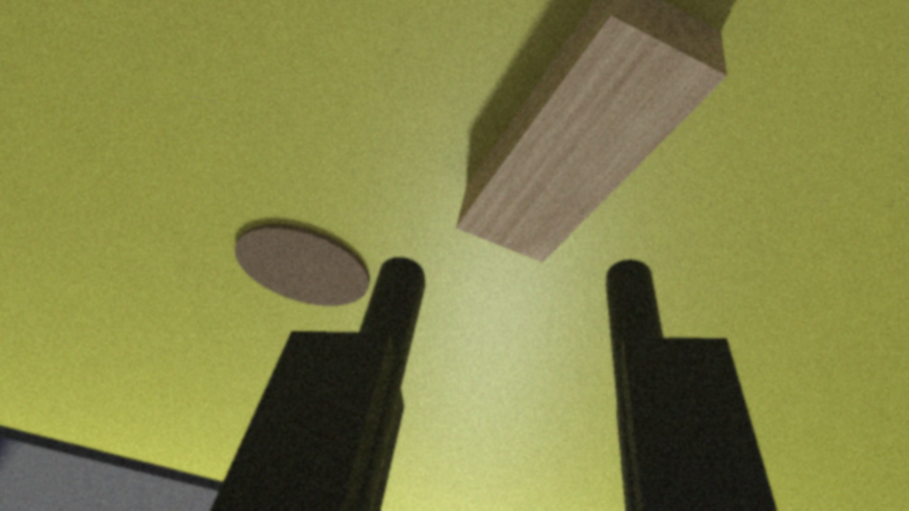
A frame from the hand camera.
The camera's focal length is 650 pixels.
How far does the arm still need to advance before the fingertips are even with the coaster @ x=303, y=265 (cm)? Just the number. 19.4
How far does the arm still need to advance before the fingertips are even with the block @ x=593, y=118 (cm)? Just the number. 11.1
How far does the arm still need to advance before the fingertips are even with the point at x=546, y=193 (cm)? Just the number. 12.5
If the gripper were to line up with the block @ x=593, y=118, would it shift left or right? right
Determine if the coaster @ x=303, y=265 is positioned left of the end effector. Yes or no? yes
